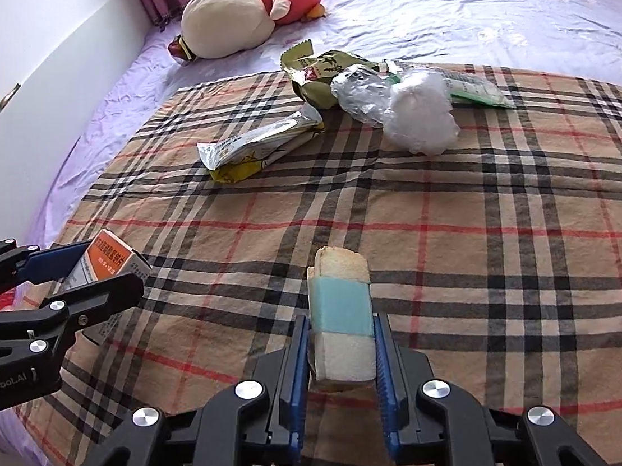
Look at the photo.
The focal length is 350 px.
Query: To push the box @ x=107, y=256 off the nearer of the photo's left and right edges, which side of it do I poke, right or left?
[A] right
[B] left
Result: A
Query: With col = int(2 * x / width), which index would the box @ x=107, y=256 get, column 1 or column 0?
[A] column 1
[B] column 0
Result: B
